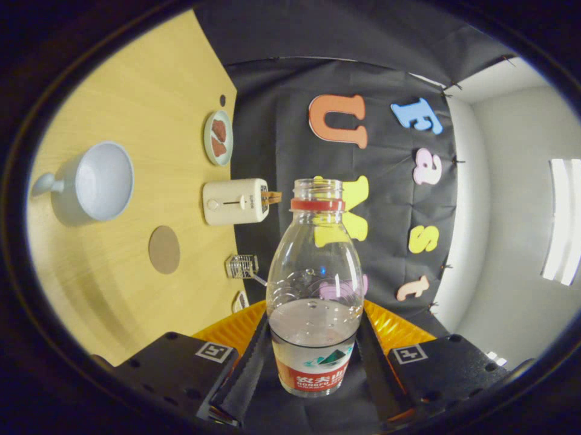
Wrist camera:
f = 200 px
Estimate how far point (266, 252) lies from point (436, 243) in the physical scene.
Around 42.9 inches, point to point.
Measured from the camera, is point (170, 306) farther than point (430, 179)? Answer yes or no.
no
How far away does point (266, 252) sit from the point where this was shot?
35.7 inches or so.
